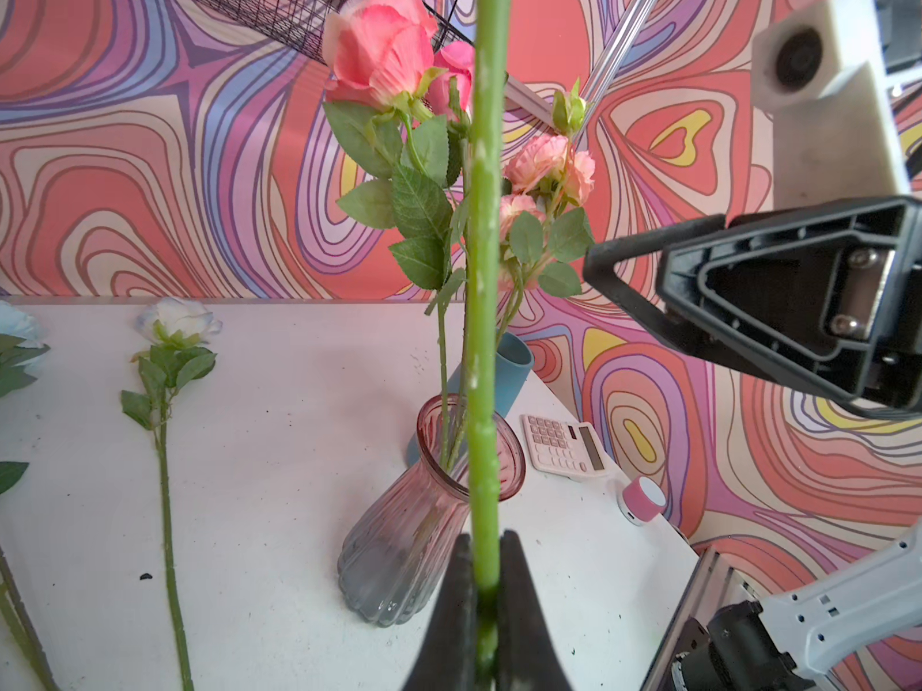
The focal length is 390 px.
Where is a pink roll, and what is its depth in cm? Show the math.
Pixel: (641, 500)
Endpoints: (624, 515), (659, 487)
Apparent span = sqrt((659 - 624)^2 + (515 - 487)^2) = 45 px
Actual span: about 7.6 cm
Distance = focal length * actual span / apparent span = 390 * 7.6 / 45 = 65.9 cm
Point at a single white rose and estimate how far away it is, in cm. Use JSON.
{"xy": [178, 323], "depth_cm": 47.6}
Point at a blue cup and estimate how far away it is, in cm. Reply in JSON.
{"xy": [510, 369], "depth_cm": 43.9}
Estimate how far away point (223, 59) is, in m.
0.464
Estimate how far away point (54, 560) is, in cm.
30.4
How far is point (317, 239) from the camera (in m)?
0.684
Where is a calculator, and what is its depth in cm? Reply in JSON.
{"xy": [565, 445], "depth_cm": 71.3}
